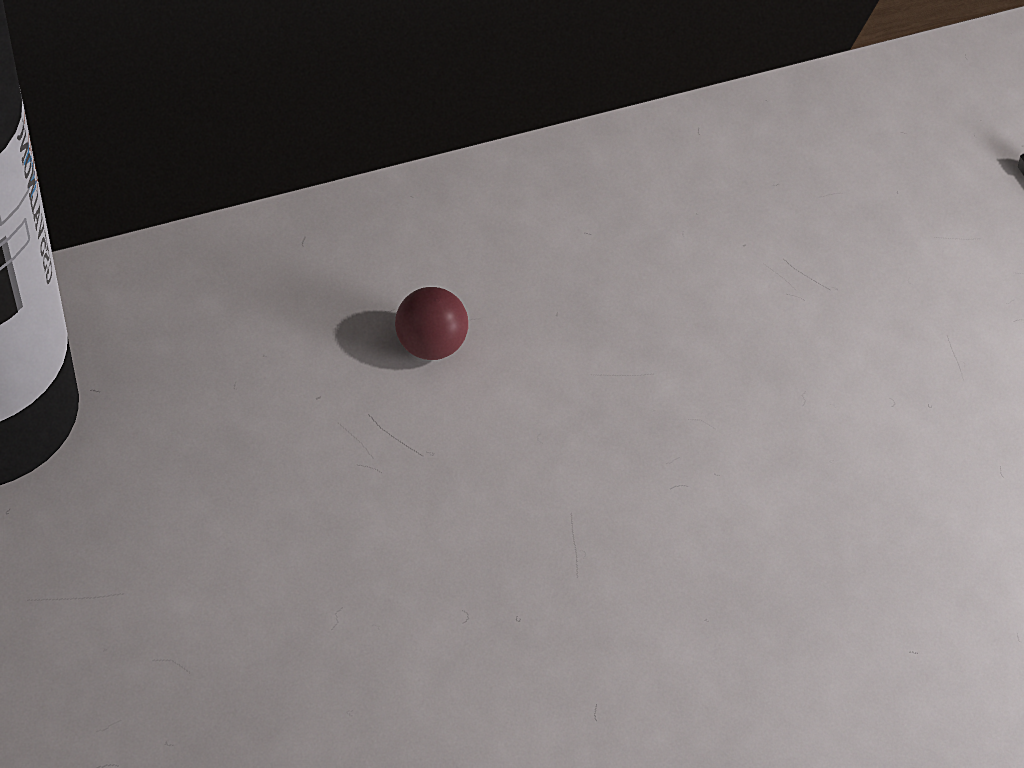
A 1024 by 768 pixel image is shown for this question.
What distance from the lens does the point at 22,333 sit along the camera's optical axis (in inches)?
13.18

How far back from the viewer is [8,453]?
0.372 m

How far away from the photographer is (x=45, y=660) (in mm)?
353

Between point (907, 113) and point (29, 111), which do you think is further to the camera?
point (29, 111)

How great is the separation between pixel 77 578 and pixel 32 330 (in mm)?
93

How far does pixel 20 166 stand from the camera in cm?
29.6

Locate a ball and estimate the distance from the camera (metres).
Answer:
(431,323), 0.438 metres

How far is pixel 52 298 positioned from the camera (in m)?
0.348

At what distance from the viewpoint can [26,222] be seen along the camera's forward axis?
310 millimetres

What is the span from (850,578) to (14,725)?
1.081 ft

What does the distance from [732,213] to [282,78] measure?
0.452 metres

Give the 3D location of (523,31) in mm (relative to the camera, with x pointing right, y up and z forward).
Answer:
(11, 330, 967)

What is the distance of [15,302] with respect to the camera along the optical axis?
322mm

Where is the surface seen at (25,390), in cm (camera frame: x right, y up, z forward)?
(-16.7, -0.2, 35.5)

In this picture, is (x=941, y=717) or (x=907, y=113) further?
(x=907, y=113)

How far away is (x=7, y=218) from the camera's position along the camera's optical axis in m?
0.298

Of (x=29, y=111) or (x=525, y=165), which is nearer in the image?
(x=525, y=165)

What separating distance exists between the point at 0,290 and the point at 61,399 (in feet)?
0.259
